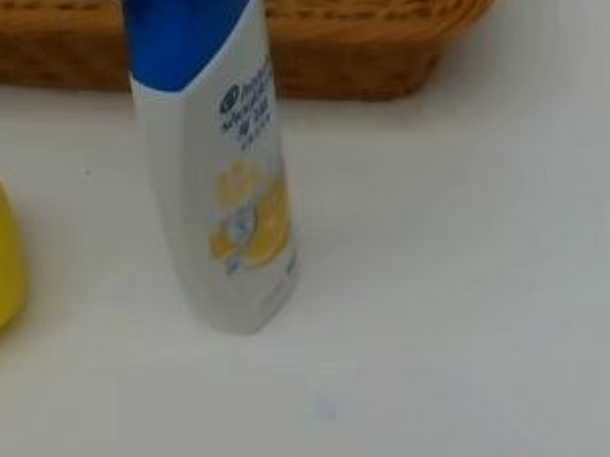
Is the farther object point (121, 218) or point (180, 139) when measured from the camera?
point (121, 218)

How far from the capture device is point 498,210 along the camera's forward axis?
50.4 cm

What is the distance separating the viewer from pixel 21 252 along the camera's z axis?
483mm

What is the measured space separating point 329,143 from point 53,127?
12.9 centimetres

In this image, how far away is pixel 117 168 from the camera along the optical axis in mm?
542

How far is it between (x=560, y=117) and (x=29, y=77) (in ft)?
0.806

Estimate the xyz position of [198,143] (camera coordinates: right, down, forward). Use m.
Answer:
(-0.034, -0.027, 0.388)

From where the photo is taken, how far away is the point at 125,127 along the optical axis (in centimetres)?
55.8

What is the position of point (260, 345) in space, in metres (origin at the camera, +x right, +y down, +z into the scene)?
(-0.017, 0.045, 0.469)

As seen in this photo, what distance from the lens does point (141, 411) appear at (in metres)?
0.454

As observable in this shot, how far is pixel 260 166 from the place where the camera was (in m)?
0.417

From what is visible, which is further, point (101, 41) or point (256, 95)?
point (101, 41)

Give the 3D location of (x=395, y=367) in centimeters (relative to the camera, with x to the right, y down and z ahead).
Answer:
(3.4, 5.2, 45.7)

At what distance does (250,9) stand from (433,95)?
19.5 centimetres

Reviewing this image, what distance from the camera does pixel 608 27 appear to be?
57.4 centimetres

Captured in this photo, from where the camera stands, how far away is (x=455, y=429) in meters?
0.436

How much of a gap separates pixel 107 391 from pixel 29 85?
183 mm

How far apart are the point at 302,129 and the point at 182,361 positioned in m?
0.133

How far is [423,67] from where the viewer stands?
0.524 meters

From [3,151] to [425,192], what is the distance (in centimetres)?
19.4
